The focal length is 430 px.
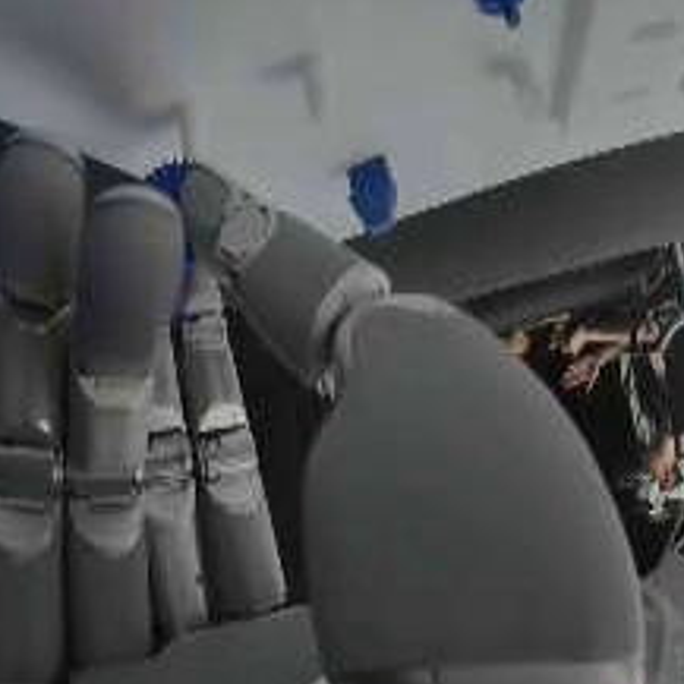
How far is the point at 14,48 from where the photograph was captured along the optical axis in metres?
0.073

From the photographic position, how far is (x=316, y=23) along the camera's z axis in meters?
0.102

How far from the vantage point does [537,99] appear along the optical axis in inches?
6.08

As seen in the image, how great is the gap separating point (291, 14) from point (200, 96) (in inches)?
1.42

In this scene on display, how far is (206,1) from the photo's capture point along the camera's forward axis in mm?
85

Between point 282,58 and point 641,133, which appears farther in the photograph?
point 641,133

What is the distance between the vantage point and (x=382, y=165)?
178 millimetres

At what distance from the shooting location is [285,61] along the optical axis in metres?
0.113

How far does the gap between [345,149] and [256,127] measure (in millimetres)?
42

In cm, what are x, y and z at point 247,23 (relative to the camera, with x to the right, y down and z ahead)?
(-2.2, -6.6, 9.6)

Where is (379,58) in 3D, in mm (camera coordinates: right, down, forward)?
(13, -69, 120)

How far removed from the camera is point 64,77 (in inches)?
3.50

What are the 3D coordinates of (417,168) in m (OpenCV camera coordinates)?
(0.037, -0.066, 0.198)

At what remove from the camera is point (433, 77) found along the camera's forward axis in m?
0.134

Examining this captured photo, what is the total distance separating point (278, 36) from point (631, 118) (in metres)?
0.173

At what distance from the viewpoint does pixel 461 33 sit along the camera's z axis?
0.115 m

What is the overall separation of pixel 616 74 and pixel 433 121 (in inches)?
2.93
